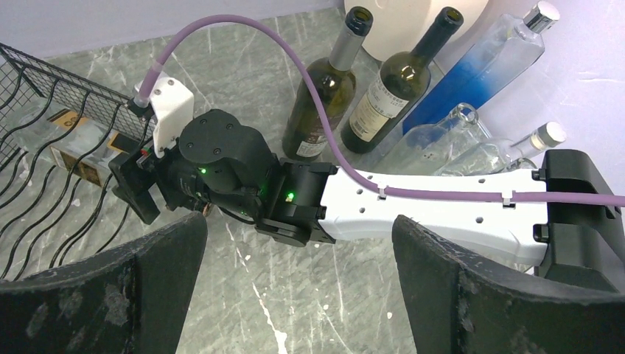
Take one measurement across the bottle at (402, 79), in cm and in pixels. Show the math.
Physical size: about 7.1 cm
Edge pixels: (384, 63), (421, 96)
Size in the image = sqrt((421 - 384)^2 + (96 - 63)^2) = 50 px
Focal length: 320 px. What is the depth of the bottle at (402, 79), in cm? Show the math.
Distance from the camera = focal length * physical size / size in the image = 320 * 7.1 / 50 = 45.4 cm
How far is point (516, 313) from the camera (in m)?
0.06
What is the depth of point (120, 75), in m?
0.55
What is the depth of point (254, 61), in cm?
63.6
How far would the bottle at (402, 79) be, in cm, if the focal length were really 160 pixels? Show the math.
Distance from the camera = focal length * physical size / size in the image = 160 * 7.1 / 50 = 22.7 cm
